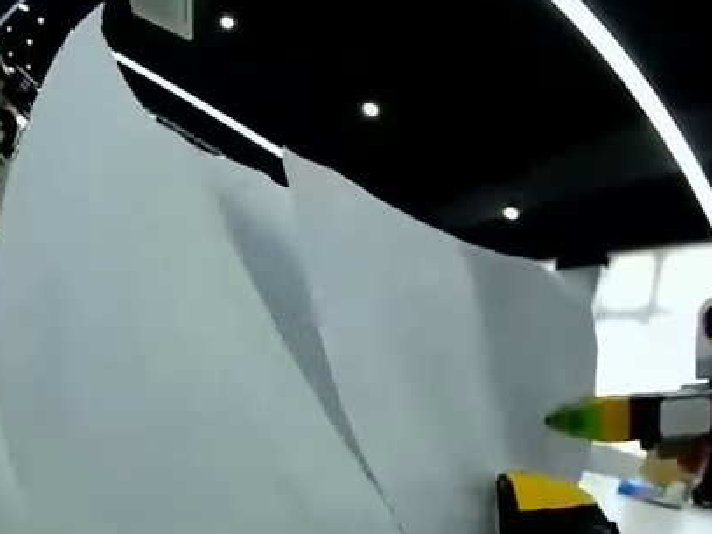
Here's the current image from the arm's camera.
distance camera the surface at (228, 422) 81 mm
Need depth of the surface at (347, 435) from the camera. 99 mm
Which of the two, the surface at (349, 407) or the surface at (231, 429), is further from the camera? the surface at (349, 407)
The surface at (231, 492) is how far from the camera? 71 mm
How far does the surface at (228, 422) sit from the surface at (349, 407)? 37 mm
How far are the surface at (347, 435) and the surface at (231, 429) from each other? 35 mm
